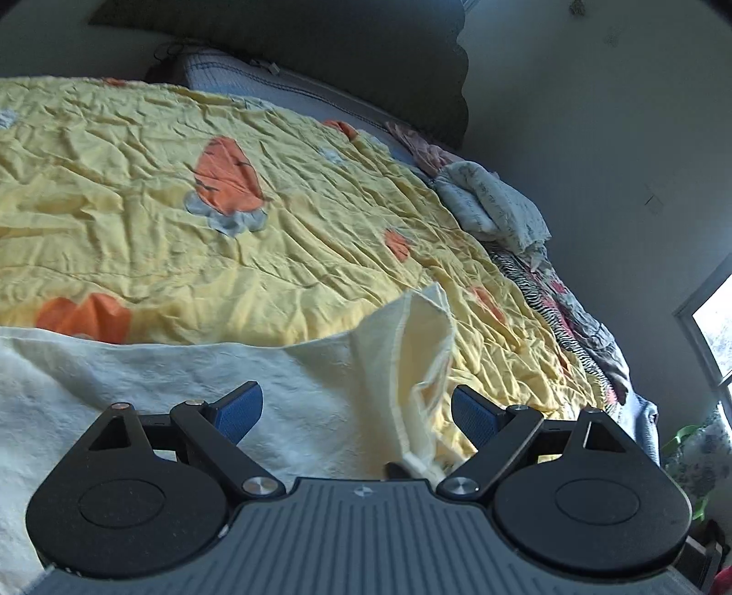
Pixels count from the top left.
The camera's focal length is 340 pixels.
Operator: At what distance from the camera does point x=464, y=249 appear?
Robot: 678 millimeters
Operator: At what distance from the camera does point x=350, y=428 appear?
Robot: 201 millimeters
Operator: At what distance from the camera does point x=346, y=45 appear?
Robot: 1119 millimeters
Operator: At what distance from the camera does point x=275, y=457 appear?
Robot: 177 millimeters
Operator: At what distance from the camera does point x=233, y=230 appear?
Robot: 309 millimeters
